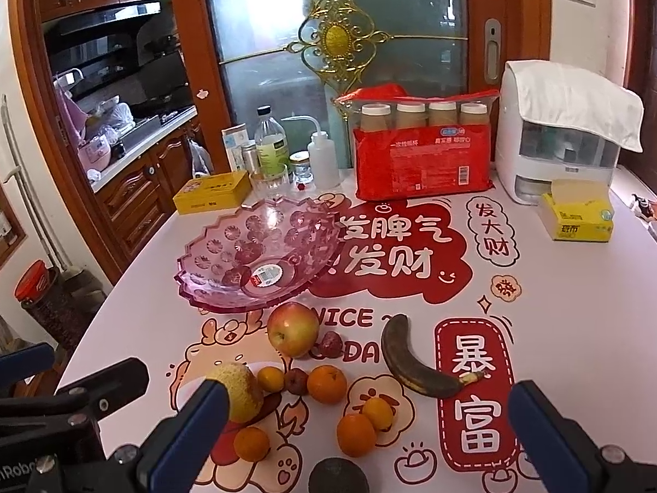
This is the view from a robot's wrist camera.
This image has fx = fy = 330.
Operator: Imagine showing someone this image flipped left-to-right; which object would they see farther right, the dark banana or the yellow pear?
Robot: The yellow pear
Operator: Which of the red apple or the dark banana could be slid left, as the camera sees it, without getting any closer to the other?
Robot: The red apple
